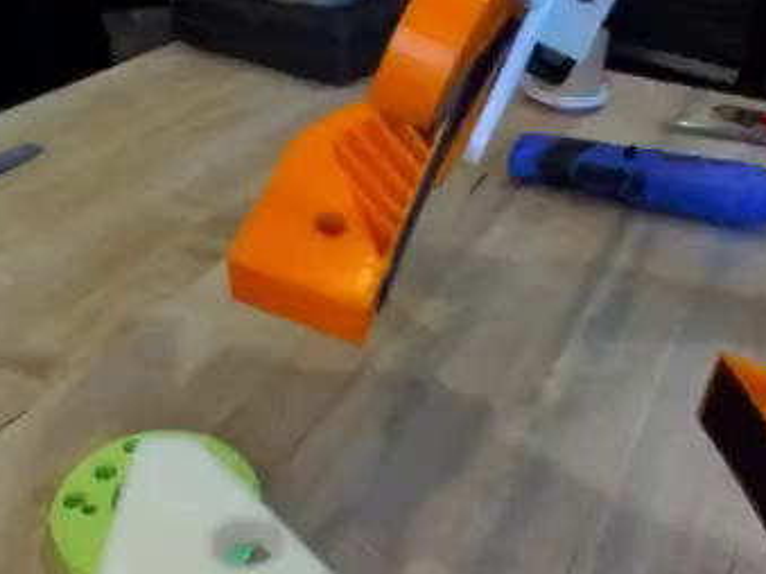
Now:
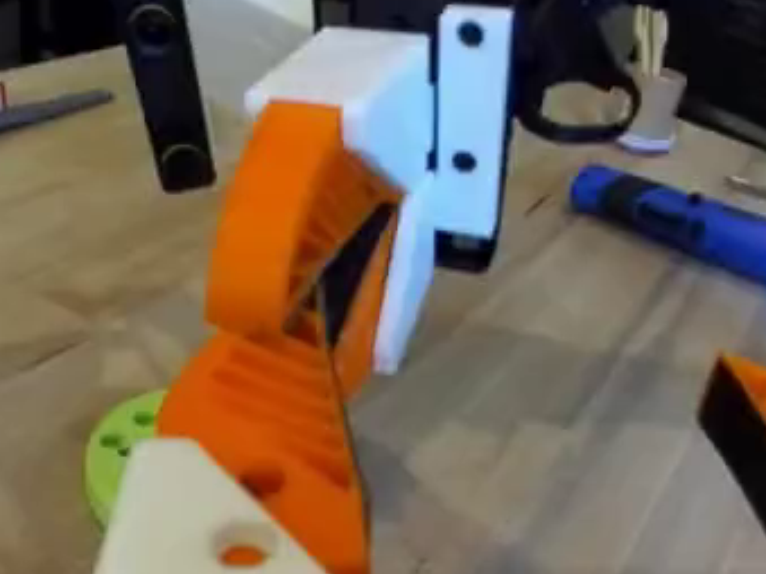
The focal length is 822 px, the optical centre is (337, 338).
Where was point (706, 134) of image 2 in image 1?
[639, 82]
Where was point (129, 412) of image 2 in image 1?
[90, 468]
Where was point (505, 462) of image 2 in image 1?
[474, 449]
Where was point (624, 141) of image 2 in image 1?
[557, 103]
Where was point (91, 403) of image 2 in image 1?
[51, 465]
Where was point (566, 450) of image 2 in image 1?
[534, 427]
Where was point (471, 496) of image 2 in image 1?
[444, 490]
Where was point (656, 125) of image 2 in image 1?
[587, 82]
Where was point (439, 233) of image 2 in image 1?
hidden
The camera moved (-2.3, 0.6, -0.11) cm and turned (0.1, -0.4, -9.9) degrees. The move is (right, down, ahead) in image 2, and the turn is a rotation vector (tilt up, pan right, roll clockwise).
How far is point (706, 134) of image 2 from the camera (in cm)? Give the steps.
In image 1: (639, 82)
Lens distortion: small
Without the rotation = (639, 82) rotated by (-0.1, 0.4, 9.9) degrees = (685, 139)
Parallax in x = 685 - 706 = -21 px
Pixels from centre = 685 - 337 = 348 px
Depth = (focal length * move right - pixels from centre * move ahead) / parallax = (822 * (-2.3) - 348 * (-0.11)) / (-21) = (-1890.6 - (-38.28)) / (-21) = -1852.32 / (-21) = 88.2 cm
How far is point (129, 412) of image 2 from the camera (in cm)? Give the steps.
In image 1: (90, 468)
Lens distortion: small
Without the rotation = (90, 468) rotated by (-0.1, 0.4, 9.9) degrees = (77, 425)
Parallax in x = 77 - 129 = -52 px
Pixels from centre = 77 - 337 = -260 px
Depth = (focal length * move right - pixels from centre * move ahead) / parallax = (822 * (-2.3) - (-260) * (-0.11)) / (-52) = (-1890.6 - 28.6) / (-52) = -1919.2 / (-52) = 36.9 cm
